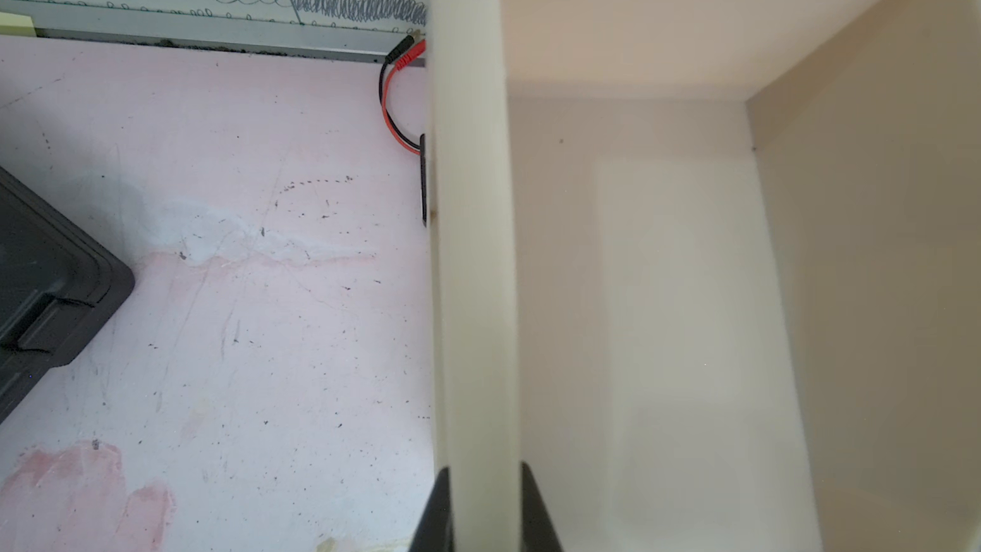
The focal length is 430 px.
the black case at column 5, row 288 offset from gripper (L/R)	left 26.6cm
remaining end effector advance to the black case	14.0cm
